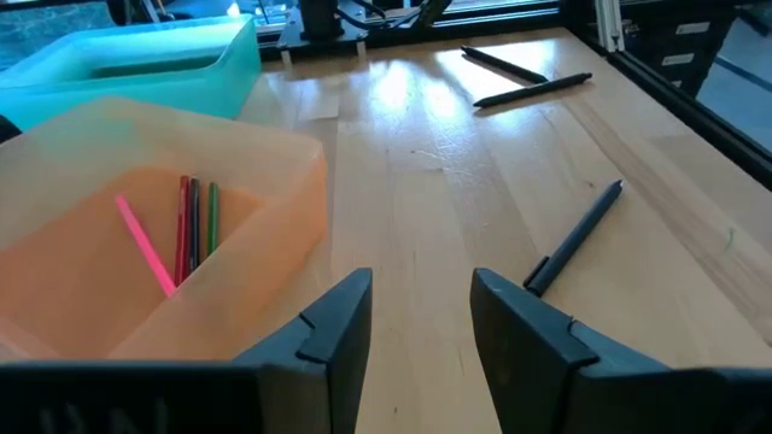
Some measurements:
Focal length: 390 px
**Question:** If the gripper were directly over the dark pencil at (572, 80) but should be over the pink stick at (140, 236), which way should it shift to correct the error, left or right?
**Answer:** left

**Question:** A cursor meant for the dark pencil at (572, 80) was placed on the red pencil at (183, 236) by mistake. Which direction, as seen in this photo, corrects it: right or left?
**Answer:** right

**Question:** Would packing the pink stick at (140, 236) away shrink the tally of items left of the gripper in the camera's view?
**Answer:** yes

